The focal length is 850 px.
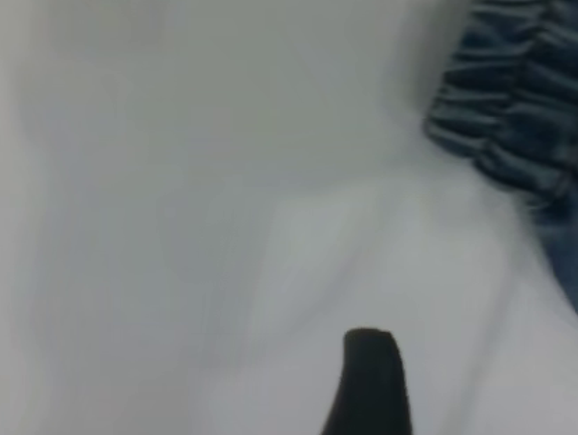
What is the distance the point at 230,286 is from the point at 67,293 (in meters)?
0.04

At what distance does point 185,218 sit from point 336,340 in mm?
57

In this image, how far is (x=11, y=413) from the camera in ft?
0.80

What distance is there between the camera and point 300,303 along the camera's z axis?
0.797ft

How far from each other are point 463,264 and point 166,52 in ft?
0.34

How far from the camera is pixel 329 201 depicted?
9.25 inches

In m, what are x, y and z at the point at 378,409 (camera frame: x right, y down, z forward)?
(0.011, 0.023, 0.102)

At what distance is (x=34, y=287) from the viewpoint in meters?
0.23

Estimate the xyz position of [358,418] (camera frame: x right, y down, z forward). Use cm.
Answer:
(0.8, 2.3, 10.0)

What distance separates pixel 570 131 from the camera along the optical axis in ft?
0.71

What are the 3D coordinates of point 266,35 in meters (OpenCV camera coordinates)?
(-0.006, -0.047, 0.221)

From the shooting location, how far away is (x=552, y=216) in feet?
0.74

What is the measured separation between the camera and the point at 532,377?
0.26 metres

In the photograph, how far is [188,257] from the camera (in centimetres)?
23.5

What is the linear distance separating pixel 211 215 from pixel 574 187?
9.6 centimetres

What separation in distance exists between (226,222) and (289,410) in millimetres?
61

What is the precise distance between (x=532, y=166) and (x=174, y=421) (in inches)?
4.85

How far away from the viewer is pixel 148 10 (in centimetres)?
21.6
